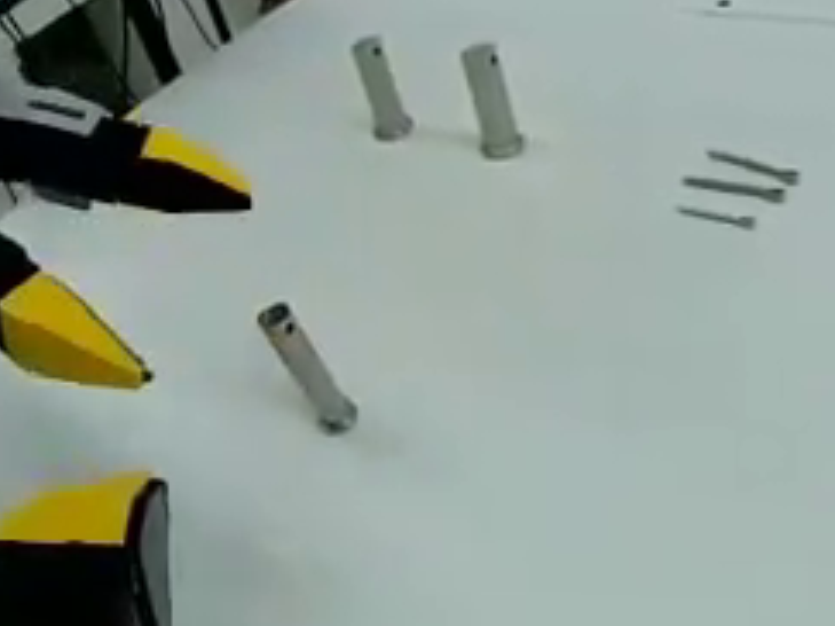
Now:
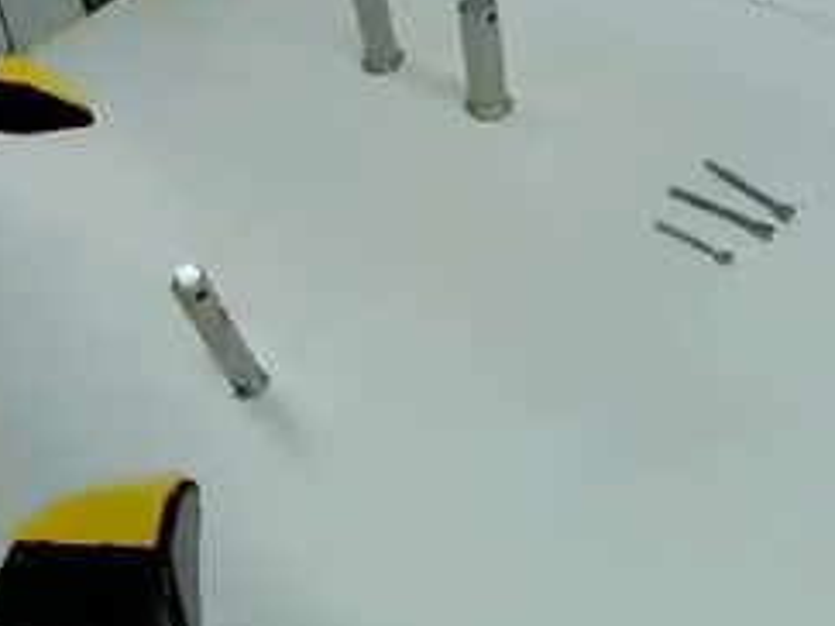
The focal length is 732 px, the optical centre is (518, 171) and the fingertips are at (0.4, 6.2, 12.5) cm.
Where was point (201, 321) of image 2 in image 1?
[289, 356]
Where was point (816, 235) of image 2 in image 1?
[819, 192]
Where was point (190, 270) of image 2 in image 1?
[274, 305]
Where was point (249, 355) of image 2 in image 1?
[335, 390]
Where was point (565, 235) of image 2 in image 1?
[597, 235]
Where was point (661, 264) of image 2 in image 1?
[685, 243]
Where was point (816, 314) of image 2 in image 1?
[834, 253]
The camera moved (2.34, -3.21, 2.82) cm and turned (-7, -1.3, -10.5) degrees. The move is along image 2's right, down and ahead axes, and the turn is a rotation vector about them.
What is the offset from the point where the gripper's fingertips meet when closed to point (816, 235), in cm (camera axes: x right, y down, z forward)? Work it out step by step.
Match in image 1: (819, 192)
Lens distortion: noticeable, but triangulation still works here
Corrected for the turn = (819, 192) rotated by (7, 1.3, 10.5) degrees = (838, 159)
Parallax in y = 159 − 235 = -76 px
Pixels from centre = 159 − 171 = -12 px
Depth = (focal length × move down − pixels from centre × move ahead) ÷ parallax = (732 × (-3.21) − (-12) × 2.82) ÷ (-76) = (-2349.72 − (-33.84)) ÷ (-76) = -2315.88 ÷ (-76) = 30.5 cm
Right of the camera ≈ 13.2 cm
Down from the camera ≈ 2.8 cm
Offset = (right, down, depth) − fingertips = (13.2, 2.8, 30.5) − (0.4, 6.2, 12.5) = (12.8, -3.4, 18.0) cm
Between the fingers? no
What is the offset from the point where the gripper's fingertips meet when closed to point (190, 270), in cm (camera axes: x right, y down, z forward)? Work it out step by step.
Match in image 1: (274, 305)
Lens distortion: noticeable, but triangulation still works here
Corrected for the turn = (274, 305) rotated by (7, 1.3, 10.5) degrees = (283, 170)
Parallax in y = 170 − 270 = -100 px
Pixels from centre = 170 − 171 = -1 px
Depth = (focal length × move down − pixels from centre × move ahead) ÷ parallax = (732 × (-3.21) − (-1) × 2.82) ÷ (-100) = (-2349.72 − (-2.82)) ÷ (-100) = -2346.9 ÷ (-100) = 23.5 cm
Right of the camera ≈ -11.4 cm
Down from the camera ≈ 3.4 cm
Offset = (right, down, depth) − fingertips = (-11.4, 3.4, 23.5) − (0.4, 6.2, 12.5) = (-11.8, -2.8, 11.0) cm
Between the fingers? no
